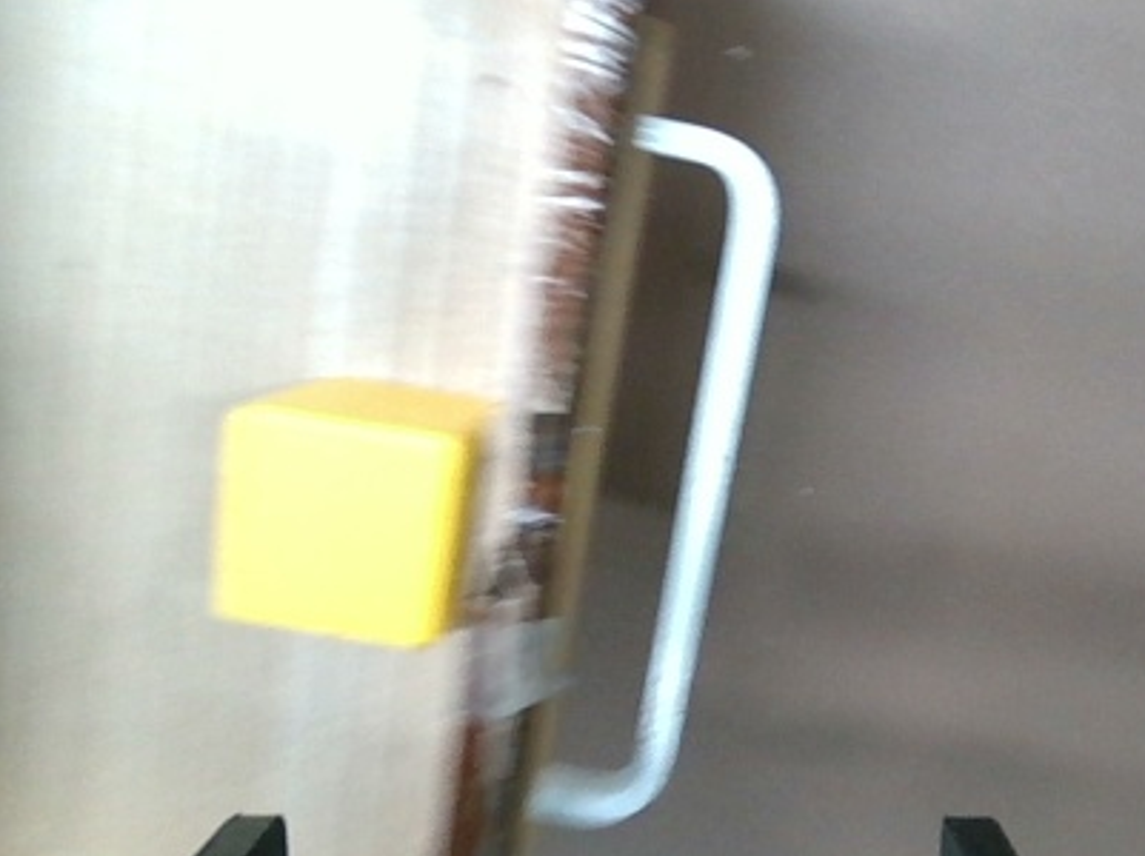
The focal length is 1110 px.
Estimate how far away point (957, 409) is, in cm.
38.4
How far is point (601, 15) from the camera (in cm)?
20.3
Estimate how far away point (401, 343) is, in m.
0.285
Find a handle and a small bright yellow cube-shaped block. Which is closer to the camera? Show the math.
Handle: at (581, 797), depth ≈ 26.7 cm
Small bright yellow cube-shaped block: at (346, 480), depth ≈ 24.0 cm
Comparison: 24.0 < 26.7
Answer: small bright yellow cube-shaped block
